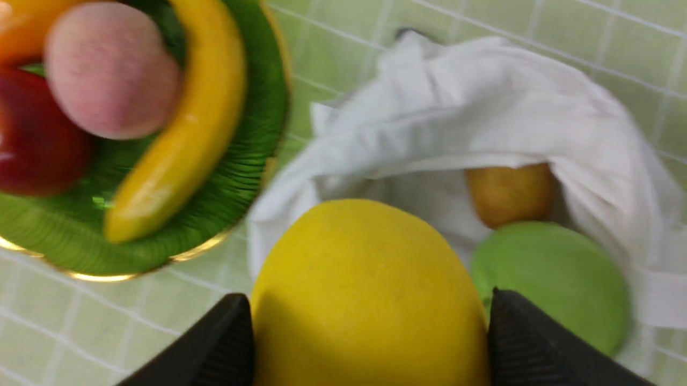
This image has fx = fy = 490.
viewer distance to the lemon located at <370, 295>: 10.5 cm
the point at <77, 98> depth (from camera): 24.9 cm
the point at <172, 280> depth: 33.2 cm
